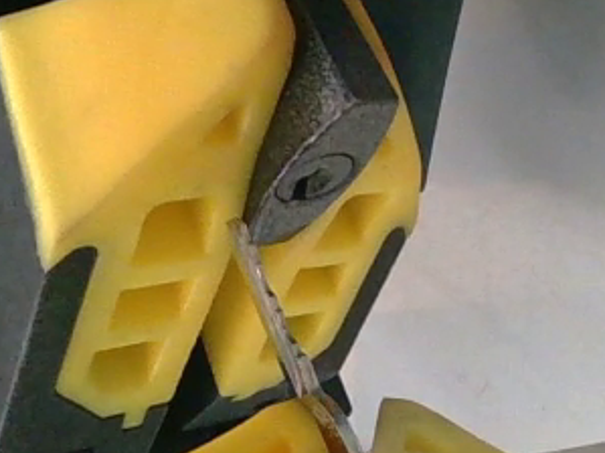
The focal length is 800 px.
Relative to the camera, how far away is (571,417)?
208 mm

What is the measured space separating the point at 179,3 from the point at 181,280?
34 millimetres

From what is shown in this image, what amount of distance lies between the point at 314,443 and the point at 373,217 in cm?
4.2

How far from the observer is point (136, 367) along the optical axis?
4.38 inches

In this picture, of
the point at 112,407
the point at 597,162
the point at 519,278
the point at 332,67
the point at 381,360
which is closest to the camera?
the point at 332,67

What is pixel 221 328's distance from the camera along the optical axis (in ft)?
0.395

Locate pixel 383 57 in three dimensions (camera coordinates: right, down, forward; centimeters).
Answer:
(1.1, -2.2, 10.3)

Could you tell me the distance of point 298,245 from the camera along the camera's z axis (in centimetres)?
11.1

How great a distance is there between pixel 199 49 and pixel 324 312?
0.053 m

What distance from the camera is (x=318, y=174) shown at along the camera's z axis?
0.097m

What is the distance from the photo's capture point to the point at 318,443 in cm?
8.4

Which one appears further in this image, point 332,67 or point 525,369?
point 525,369

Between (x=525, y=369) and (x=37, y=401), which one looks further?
(x=525, y=369)

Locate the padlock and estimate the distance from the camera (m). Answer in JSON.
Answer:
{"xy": [326, 132], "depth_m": 0.090}

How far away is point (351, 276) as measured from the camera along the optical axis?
0.125 m

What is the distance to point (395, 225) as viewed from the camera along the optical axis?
4.80 inches

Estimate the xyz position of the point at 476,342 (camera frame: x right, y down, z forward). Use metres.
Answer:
(0.057, 0.037, 0.258)

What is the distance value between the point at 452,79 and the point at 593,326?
10.1 cm
